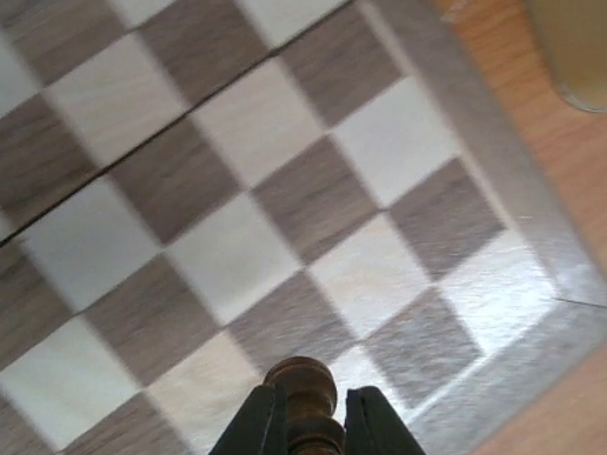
**Guess how far the spot at pixel column 20, row 26 is from the lens. Tell me briefly.**
It's 15.1 centimeters away.

**What distance is the spot at pixel column 152, row 389 from the camera at? Tell me briefly.**
Depth: 16.3 centimeters.

**i need the depth for the spot at pixel column 44, row 240
Tell me briefly.**
I'd estimate 15.6 centimeters.

**How far do you reckon the spot at pixel column 155, row 162 is from the spot at pixel column 44, row 240? Tell me briefly.**
Straight line: 3.9 centimeters.

**How far does the spot at pixel column 152, row 389 sit from the spot at pixel column 182, row 31? Tell me briefly.**
Just about 10.7 centimeters.

**I'm checking: the spot at pixel column 182, row 31 further than 10 centimeters from the camera? Write 1 for yes and 0 for no.**
1

**Check: the spot at pixel column 155, row 162 nearer than 40 centimeters to camera? Write 1 for yes and 0 for no.**
1

